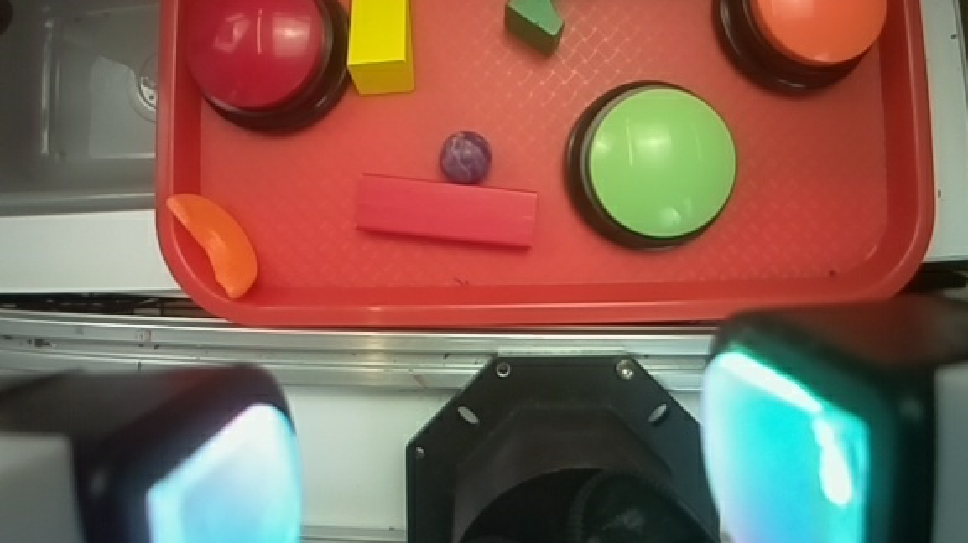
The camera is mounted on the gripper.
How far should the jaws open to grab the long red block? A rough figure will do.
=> Approximately 3 cm.
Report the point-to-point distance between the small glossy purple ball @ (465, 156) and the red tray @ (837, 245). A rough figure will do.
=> It comes to 21 cm.
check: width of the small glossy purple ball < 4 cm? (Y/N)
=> Y.
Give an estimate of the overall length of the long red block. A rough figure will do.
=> Maybe 9 cm.
